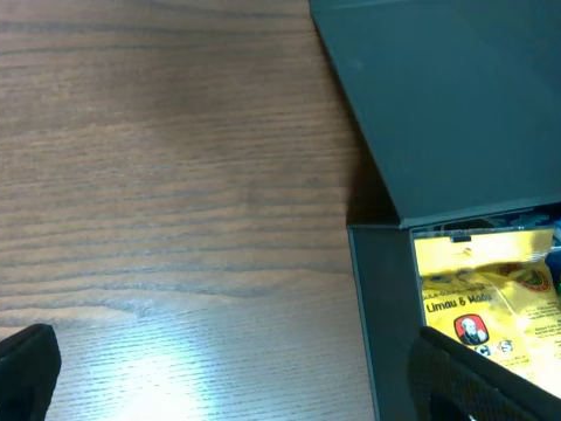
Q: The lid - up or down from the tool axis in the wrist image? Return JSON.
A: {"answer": "up"}
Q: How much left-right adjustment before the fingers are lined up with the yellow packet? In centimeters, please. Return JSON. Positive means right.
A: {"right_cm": 15.4}
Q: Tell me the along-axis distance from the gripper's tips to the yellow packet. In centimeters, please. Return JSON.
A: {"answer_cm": 10.2}
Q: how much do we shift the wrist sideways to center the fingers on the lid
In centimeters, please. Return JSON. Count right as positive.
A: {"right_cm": 16.3}
